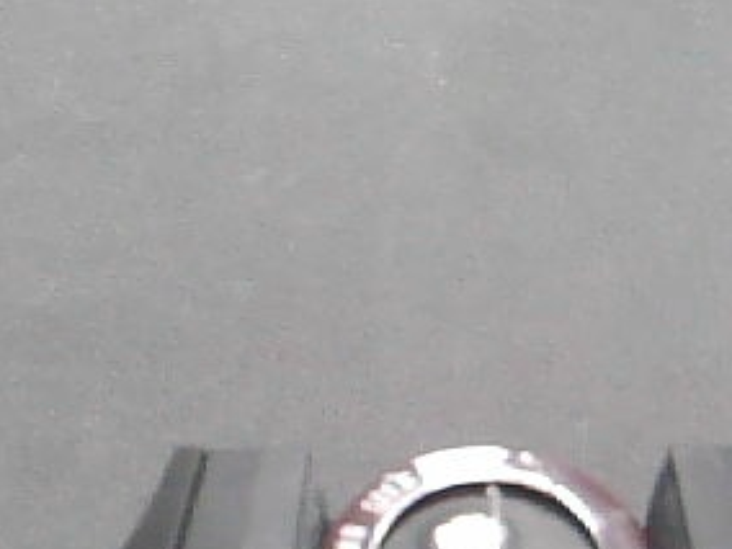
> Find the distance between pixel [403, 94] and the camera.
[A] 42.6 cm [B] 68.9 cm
[B]
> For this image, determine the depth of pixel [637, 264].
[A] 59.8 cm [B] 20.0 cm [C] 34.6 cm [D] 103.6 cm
[A]
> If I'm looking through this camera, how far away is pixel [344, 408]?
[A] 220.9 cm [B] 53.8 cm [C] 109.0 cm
[B]
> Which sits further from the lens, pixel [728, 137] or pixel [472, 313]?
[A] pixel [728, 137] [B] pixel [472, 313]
[A]
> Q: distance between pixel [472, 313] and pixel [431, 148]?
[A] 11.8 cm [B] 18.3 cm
[A]
